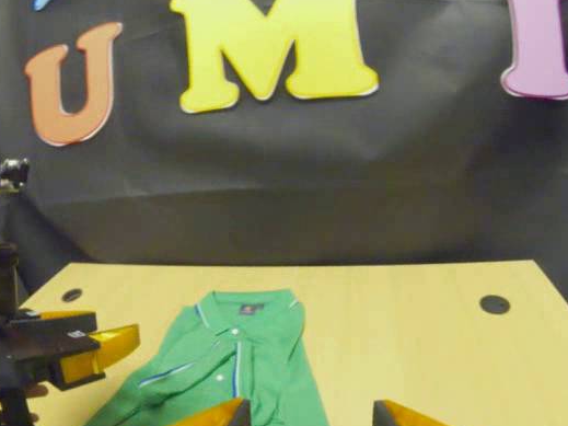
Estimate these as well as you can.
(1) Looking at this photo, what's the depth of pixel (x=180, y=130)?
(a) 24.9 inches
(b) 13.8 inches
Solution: a
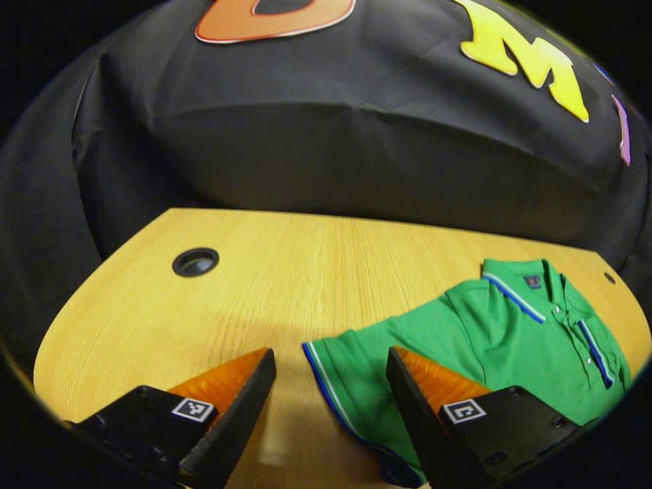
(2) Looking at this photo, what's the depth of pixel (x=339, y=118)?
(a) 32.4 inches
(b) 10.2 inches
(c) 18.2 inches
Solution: b
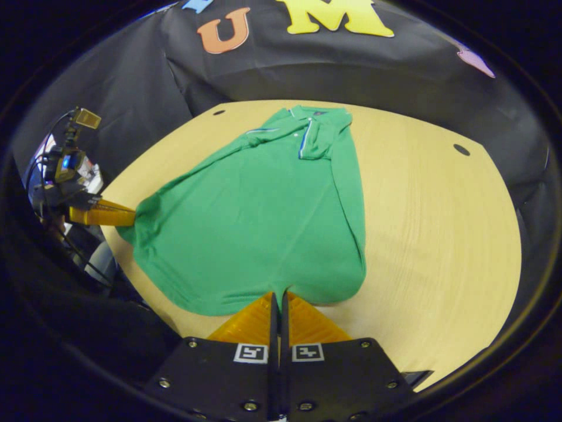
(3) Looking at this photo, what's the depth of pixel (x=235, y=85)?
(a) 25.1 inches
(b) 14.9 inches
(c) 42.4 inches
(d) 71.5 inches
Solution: a
